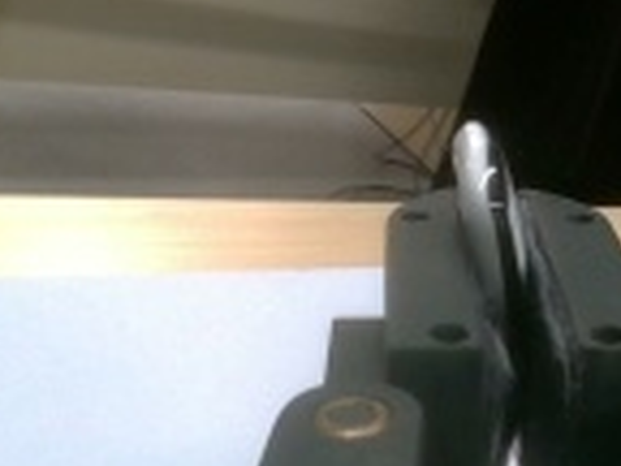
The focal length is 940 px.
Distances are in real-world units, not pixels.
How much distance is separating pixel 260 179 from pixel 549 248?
1689 millimetres

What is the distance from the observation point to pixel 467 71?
1.866 m

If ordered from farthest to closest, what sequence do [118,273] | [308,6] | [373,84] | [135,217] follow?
[373,84] → [308,6] → [135,217] → [118,273]

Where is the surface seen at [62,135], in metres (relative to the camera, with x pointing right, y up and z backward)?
(-0.432, 0.172, -1.695)

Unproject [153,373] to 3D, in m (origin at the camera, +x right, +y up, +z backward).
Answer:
(-0.063, -0.057, -0.391)

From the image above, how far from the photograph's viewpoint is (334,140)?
2.011 meters

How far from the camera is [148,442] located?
0.358 metres

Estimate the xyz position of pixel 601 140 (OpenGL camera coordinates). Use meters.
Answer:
(0.497, 0.159, -1.555)

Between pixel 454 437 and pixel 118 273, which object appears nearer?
pixel 454 437

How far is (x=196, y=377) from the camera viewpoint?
39.7 cm

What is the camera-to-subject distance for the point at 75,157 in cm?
164.6

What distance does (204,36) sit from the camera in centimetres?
158.4

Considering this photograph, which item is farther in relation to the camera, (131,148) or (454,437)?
(131,148)

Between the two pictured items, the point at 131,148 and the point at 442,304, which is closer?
the point at 442,304

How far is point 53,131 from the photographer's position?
1.689m

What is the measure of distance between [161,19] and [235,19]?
12.6 centimetres

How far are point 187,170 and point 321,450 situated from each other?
1672 millimetres

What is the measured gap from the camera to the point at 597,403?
0.077 meters

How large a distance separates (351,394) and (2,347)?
1.081 feet

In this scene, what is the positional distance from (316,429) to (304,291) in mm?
404

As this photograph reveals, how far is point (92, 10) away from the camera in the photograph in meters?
1.486

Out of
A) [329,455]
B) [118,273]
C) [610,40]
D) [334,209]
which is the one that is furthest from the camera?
[610,40]

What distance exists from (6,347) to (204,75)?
1287 millimetres
